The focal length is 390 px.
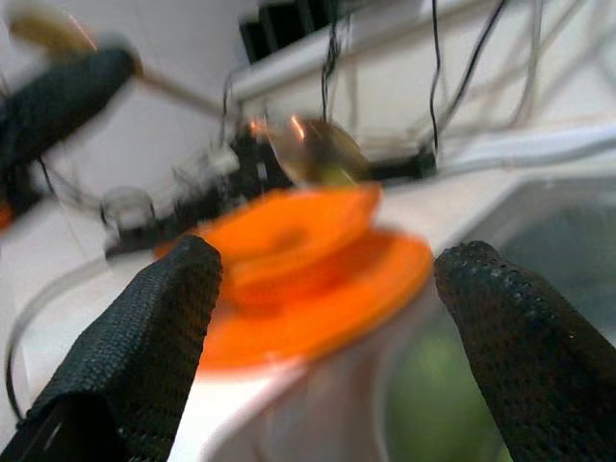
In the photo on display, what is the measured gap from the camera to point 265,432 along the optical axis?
0.202 m

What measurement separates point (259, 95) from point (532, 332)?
2.848ft

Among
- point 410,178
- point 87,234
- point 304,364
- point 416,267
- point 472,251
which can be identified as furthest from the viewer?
point 87,234

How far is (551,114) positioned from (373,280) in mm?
330

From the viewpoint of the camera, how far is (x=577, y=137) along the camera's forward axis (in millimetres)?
432

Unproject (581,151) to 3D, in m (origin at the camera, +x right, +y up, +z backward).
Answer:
(0.305, 0.082, -0.425)

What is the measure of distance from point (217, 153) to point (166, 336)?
699mm

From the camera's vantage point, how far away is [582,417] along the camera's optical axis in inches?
2.23

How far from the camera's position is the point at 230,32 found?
2.944ft

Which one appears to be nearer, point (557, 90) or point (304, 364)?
point (304, 364)

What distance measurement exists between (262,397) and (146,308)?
185mm

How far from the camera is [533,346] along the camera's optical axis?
2.57 inches

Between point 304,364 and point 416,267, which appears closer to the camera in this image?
point 304,364

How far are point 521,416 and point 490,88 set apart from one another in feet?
1.650

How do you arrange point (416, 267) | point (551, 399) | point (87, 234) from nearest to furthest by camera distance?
point (551, 399)
point (416, 267)
point (87, 234)

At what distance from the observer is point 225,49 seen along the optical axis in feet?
2.924

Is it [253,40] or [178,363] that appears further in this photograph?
[253,40]

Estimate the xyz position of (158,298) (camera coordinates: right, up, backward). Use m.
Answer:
(-0.027, -0.013, -0.070)

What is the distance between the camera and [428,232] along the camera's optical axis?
38.9 cm

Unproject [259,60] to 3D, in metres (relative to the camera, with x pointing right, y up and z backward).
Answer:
(-0.108, 0.360, -0.835)

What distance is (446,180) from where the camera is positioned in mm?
514

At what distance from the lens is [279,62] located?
74.2cm

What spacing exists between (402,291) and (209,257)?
19.5 cm
